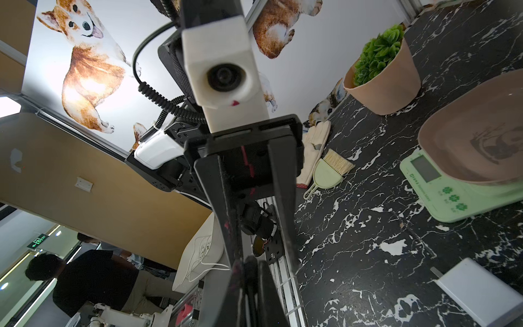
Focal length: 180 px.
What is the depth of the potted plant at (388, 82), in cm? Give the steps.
True size ≈ 16.4 cm
Edges: (365, 44), (403, 107)
Size in the image = √((403 - 365)² + (107 - 44)²) = 74 px
Distance = focal length × true size / size in the image = 180 × 16.4 / 74 = 39.9 cm
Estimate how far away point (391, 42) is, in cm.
39.6
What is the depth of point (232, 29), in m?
0.074
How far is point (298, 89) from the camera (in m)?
0.709
